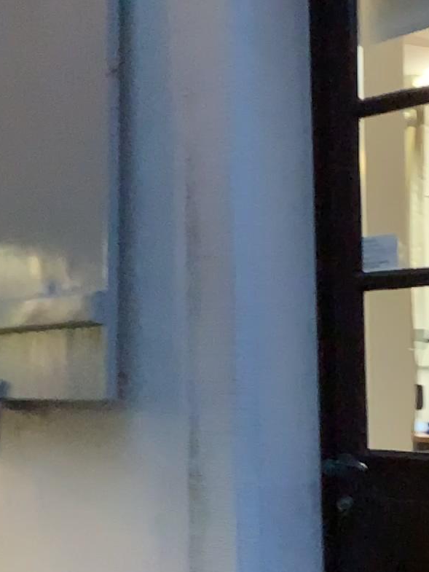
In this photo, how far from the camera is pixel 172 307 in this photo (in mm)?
2455

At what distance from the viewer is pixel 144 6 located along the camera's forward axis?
2512 millimetres

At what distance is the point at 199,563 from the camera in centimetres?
238

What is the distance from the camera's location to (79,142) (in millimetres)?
2595

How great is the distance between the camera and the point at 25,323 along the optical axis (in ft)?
9.00

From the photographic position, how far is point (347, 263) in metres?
2.40

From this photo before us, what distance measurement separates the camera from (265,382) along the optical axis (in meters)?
2.31

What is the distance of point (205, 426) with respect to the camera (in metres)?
2.38

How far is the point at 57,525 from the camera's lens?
2.75 metres

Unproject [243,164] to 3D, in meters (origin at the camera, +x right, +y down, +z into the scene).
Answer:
(0.06, -0.25, 2.35)
